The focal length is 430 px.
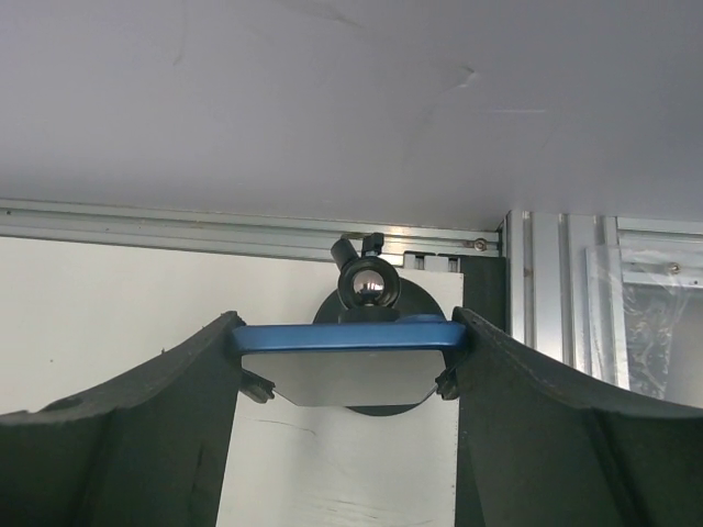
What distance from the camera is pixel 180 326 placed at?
405 mm

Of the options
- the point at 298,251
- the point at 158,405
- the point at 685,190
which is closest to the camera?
the point at 158,405

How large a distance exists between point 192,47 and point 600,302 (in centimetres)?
36.1

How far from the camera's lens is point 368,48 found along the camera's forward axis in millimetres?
225

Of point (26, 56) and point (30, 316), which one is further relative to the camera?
point (30, 316)

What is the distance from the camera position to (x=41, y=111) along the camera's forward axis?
0.999 ft

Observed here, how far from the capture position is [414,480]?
0.339 meters

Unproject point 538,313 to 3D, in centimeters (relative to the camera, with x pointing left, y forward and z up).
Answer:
(-15.7, 37.1, -3.7)

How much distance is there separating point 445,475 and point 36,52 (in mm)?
401

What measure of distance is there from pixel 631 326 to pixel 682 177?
0.421 feet

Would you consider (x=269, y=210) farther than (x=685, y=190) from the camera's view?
Yes

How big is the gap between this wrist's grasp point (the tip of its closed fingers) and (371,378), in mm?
29

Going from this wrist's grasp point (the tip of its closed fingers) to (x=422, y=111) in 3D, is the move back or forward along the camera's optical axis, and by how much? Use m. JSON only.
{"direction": "forward", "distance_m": 0.115}

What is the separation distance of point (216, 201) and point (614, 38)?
33.0 cm

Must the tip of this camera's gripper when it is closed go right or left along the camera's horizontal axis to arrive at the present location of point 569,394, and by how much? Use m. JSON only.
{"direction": "right", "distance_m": 0.039}

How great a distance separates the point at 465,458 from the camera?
34.4 centimetres

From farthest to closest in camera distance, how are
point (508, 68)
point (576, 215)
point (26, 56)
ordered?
point (576, 215), point (26, 56), point (508, 68)

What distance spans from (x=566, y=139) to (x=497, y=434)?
0.233 metres

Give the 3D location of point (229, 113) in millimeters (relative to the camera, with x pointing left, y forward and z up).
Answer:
(85, 285, 105)

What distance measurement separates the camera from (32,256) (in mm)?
456

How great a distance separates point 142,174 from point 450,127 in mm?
266

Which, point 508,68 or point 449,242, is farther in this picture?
point 449,242

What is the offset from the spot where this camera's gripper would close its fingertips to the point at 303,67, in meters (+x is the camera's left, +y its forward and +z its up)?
(0.029, 0.092, 0.133)

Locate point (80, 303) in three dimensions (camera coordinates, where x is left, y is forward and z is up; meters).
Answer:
(0.278, 0.427, -0.033)

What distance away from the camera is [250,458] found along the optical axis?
0.356 meters

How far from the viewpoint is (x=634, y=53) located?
209 millimetres

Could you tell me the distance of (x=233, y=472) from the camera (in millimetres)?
354
